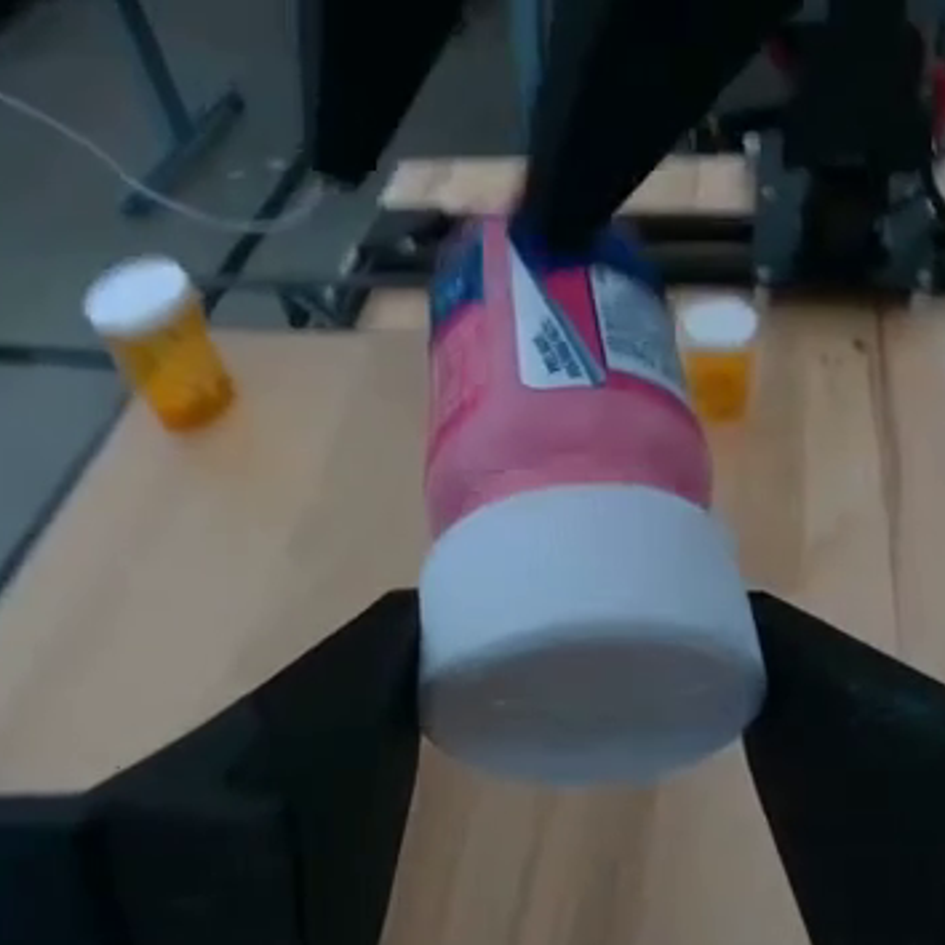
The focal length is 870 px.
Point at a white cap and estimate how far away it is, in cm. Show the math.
Position in the image: (591, 642)
Edges: (424, 641), (755, 626)
Span in pixels = √((755 - 424)² + (641 - 626)²) = 331 px
Real span ≈ 3.5 cm
Distance = focal length · real span / span in pixels = 870 · 3.5 / 331 = 9.2 cm
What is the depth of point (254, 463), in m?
0.386
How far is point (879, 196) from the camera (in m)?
0.587
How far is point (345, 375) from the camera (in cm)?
41.6
